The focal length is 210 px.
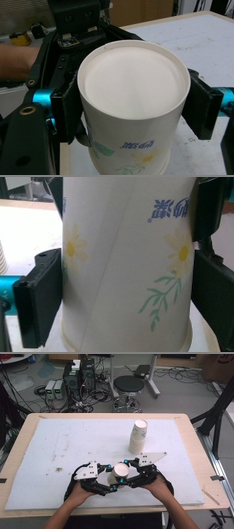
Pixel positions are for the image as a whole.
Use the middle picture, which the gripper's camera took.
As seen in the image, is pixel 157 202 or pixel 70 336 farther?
pixel 70 336

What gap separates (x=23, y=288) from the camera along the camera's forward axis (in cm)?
6.8

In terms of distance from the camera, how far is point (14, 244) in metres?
0.336

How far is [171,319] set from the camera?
8.3 centimetres

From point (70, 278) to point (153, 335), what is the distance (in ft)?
0.129

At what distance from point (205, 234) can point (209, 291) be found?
23mm

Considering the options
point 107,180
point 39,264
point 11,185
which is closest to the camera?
point 107,180

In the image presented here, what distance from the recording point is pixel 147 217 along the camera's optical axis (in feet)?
0.218

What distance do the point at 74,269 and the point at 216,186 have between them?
0.195 feet

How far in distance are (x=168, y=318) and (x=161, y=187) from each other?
0.049 meters

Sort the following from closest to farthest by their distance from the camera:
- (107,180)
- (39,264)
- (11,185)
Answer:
1. (107,180)
2. (39,264)
3. (11,185)

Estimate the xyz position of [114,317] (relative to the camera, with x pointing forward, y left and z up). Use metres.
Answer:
(0.078, 0.001, -0.020)

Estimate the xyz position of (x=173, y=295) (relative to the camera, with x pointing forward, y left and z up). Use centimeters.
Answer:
(8.0, -2.2, -1.2)

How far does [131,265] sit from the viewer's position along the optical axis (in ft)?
0.234

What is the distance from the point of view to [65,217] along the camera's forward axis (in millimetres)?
91

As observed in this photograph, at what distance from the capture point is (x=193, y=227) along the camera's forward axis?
3.39 inches

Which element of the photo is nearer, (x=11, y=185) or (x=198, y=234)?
(x=198, y=234)

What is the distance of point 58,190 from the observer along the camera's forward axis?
10.4 cm

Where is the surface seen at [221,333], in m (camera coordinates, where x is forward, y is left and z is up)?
(0.080, -0.039, -0.026)

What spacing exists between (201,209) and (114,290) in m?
0.047

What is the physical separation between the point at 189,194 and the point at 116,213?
0.091 ft

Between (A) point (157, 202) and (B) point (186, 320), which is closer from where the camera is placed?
(A) point (157, 202)

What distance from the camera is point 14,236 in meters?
0.361
